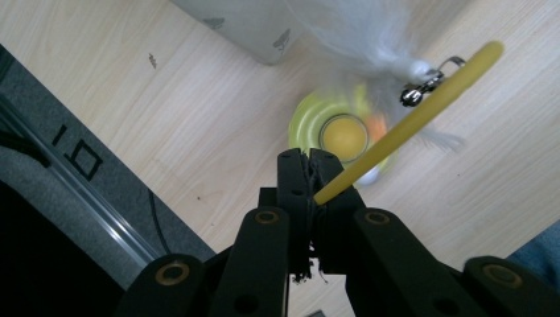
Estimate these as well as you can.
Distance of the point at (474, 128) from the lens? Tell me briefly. Roughly 24.6 centimeters.
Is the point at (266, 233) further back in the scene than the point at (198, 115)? no
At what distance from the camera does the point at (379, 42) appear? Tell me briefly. Maybe 24.6 centimeters.
